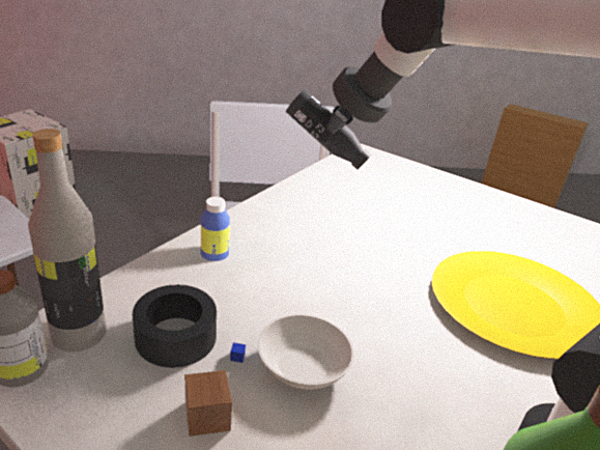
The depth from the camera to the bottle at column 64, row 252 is sixty-one centimetres.
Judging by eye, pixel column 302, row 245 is ninety-seven centimetres from the camera.
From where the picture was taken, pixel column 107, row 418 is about sixty-two centimetres away.
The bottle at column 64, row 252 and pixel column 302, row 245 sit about forty-six centimetres from each other.
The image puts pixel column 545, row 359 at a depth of seventy-nine centimetres.
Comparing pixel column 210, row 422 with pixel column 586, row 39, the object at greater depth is pixel column 210, row 422.
